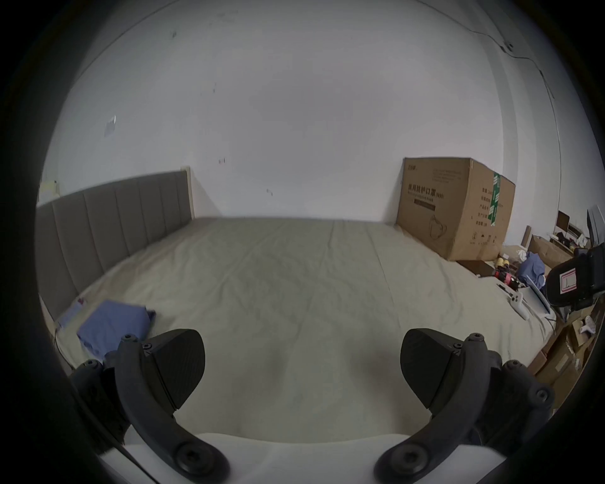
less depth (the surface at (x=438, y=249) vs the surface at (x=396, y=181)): The surface at (x=438, y=249)
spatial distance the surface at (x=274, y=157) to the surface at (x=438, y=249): 42.9 inches
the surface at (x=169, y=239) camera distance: 30.1 inches
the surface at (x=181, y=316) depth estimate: 13.2 inches
